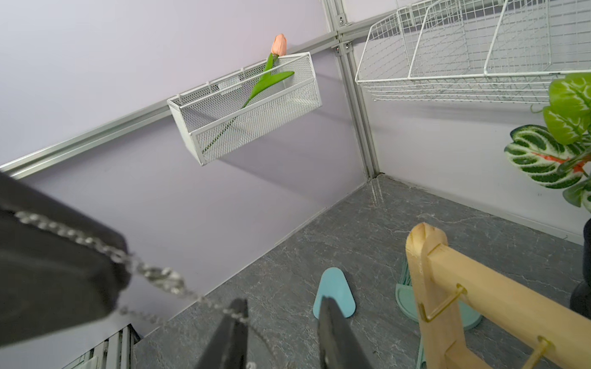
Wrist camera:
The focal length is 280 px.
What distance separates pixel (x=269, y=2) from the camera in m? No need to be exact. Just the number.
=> 0.61
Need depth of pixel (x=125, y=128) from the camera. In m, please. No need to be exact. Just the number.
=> 0.52
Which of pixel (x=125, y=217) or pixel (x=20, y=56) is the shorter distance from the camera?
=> pixel (x=20, y=56)
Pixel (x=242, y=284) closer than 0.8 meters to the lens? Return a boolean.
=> true
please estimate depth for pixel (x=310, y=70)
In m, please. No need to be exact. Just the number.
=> 0.54
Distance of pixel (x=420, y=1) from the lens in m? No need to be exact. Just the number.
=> 0.51
